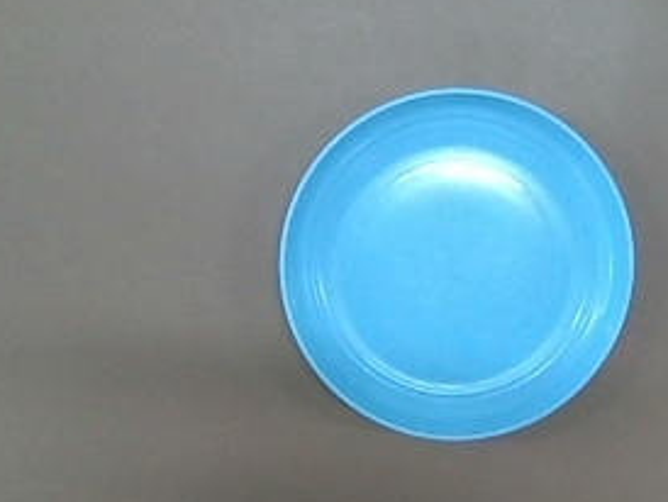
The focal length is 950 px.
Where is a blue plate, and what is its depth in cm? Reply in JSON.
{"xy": [459, 244], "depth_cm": 54.1}
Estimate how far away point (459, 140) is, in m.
0.531
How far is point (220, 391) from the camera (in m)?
0.561
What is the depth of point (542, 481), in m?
0.570
